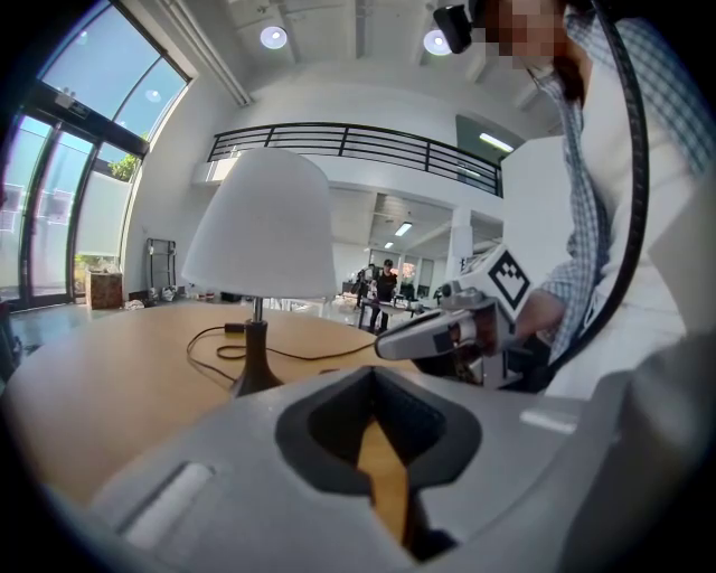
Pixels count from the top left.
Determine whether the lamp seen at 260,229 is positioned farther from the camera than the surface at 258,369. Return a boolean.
False
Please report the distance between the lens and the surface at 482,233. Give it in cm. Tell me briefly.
The depth is 317 cm.
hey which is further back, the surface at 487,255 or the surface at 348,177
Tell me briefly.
That would be the surface at 348,177.
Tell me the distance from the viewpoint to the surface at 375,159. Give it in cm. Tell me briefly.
Depth: 235 cm.
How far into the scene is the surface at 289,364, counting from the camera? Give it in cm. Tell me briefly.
Maybe 32 cm.
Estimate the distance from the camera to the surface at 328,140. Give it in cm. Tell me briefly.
It's 230 cm away.
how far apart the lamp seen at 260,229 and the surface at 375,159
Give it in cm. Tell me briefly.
About 298 cm apart.
